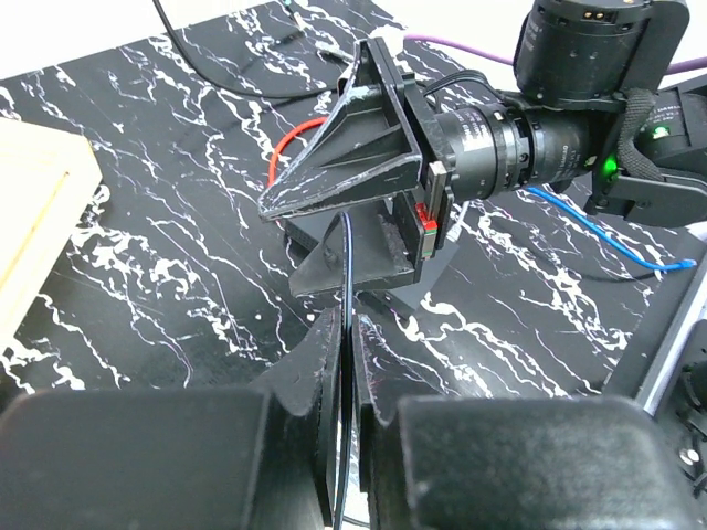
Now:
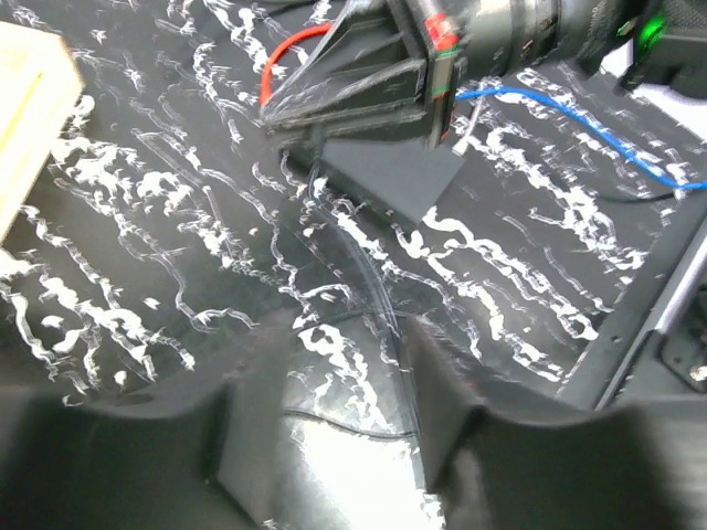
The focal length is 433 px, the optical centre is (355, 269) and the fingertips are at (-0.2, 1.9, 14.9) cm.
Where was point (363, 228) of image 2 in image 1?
[364, 312]
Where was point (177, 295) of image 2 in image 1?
[185, 380]
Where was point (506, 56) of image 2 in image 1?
[491, 183]
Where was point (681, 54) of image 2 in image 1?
[635, 191]
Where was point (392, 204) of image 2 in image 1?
[391, 289]
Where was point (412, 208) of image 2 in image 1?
[410, 293]
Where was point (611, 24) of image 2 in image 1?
[580, 157]
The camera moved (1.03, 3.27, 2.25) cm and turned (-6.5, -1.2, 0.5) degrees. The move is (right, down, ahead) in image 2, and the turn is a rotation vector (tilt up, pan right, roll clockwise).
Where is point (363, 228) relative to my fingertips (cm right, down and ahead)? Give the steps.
In image 1: (364, 312)
Lens distortion: small
Without the rotation = (364, 312) rotated by (6.5, 1.2, -0.5) degrees = (373, 263)
Parallax in y = 263 - 228 = 35 px
Pixels from centre = 263 - 269 = -6 px
Depth = (focal length * move down - pixels from centre * move ahead) / parallax = (433 * 3.27 - (-6) * 2.25) / 35 = (1415.91 - (-13.5)) / 35 = 1429.41 / 35 = 40.8 cm
Right of the camera = (x - centre x) * depth / focal length = (363 - 355) * 40.8 / 433 = 0.8 cm
Down from the camera = (y - centre y) * depth / focal length = (228 - 269) * 40.8 / 433 = -3.9 cm
From the fingertips = (right, down, depth) - fingertips = (0.8, -3.9, 40.8) - (-0.2, 1.9, 14.9) = (1.0, -5.8, 25.9) cm
Between the fingers? no
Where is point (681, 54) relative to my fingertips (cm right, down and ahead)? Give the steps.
In image 1: (635, 191)
Lens distortion: small
Without the rotation = (635, 191) rotated by (6.5, 1.2, -0.5) degrees = (655, 135)
Parallax in y = 135 - 54 = 81 px
Pixels from centre = 135 - 269 = -134 px
Depth = (focal length * move down - pixels from centre * move ahead) / parallax = (433 * 3.27 - (-134) * 2.25) / 81 = (1415.91 - (-301.5)) / 81 = 1717.41 / 81 = 21.2 cm
Right of the camera ~ 16.2 cm
Down from the camera ~ -10.7 cm
From the fingertips = (right, down, depth) - fingertips = (16.2, -10.7, 21.2) - (-0.2, 1.9, 14.9) = (16.4, -12.6, 6.3) cm
Between the fingers? no
